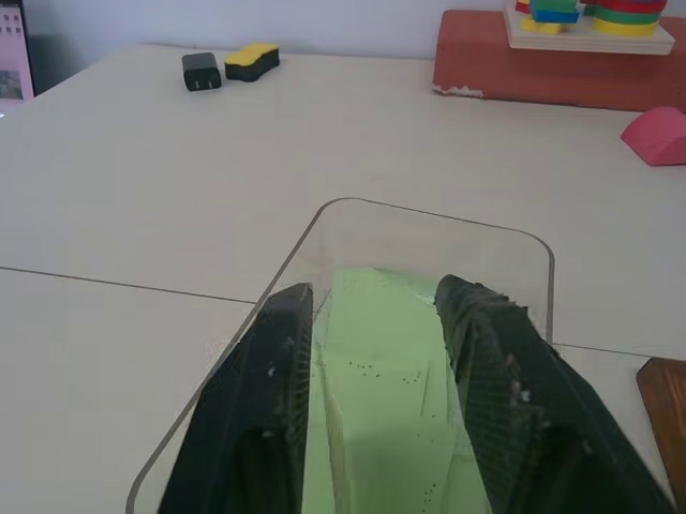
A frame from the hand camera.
**Question:** For the spot at (660, 410) and the spot at (444, 300), which is farther from the camera? Tell me briefly.
**Answer:** The farther one is the spot at (660, 410).

**Question:** What's the depth to the spot at (568, 334)? Tell me briefly.
**Answer:** Depth: 21 cm.

**Question:** Where along the depth axis is the spot at (436, 34), counting from the camera? Tell me briefly.
**Answer:** The spot at (436, 34) sits about 51 cm away.

**Question:** camera to the spot at (629, 346) distance pls
Tell me briefly.
**Answer:** Looks like 21 cm.

**Question:** What's the depth to the spot at (94, 353)? Tell me briefly.
**Answer:** 21 cm or so.

**Question:** Give me the range from the camera to the spot at (525, 56). Tell me briefly.
**Answer:** I'd estimate 41 cm.

**Question:** Let me check the distance from the spot at (629, 346) to the spot at (94, 353). Tell me briefly.
**Answer:** About 27 cm, straight-line.

